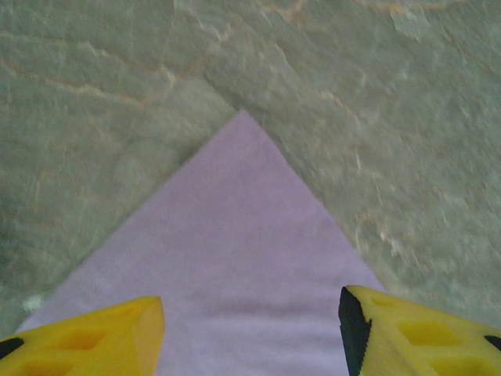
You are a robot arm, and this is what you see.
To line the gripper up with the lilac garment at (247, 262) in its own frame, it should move 0.1 inches to the left and 2.0 inches down.
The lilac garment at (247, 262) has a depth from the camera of 7.4 inches.
